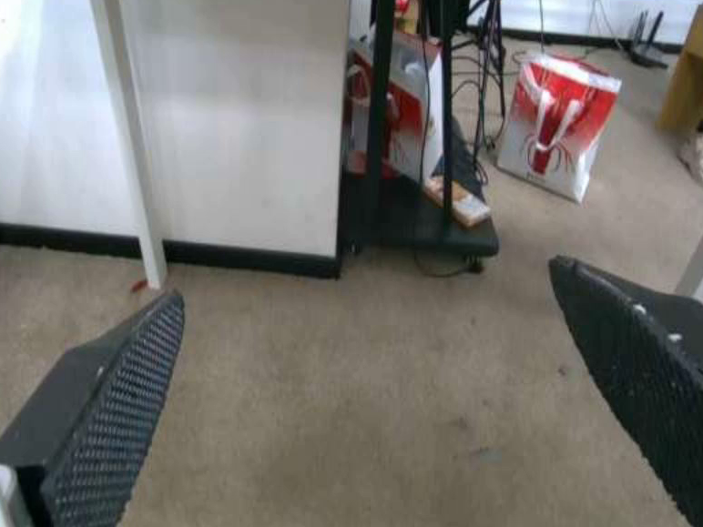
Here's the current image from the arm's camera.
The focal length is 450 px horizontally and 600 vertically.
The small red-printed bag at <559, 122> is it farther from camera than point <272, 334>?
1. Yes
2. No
1.
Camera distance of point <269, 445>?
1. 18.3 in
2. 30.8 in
2.
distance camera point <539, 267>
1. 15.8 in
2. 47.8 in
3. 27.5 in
2.
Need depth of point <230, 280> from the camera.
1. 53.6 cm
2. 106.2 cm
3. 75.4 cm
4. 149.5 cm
2.
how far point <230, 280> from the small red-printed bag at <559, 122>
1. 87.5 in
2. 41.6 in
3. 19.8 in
2.
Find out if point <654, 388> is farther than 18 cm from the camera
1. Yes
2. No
2.
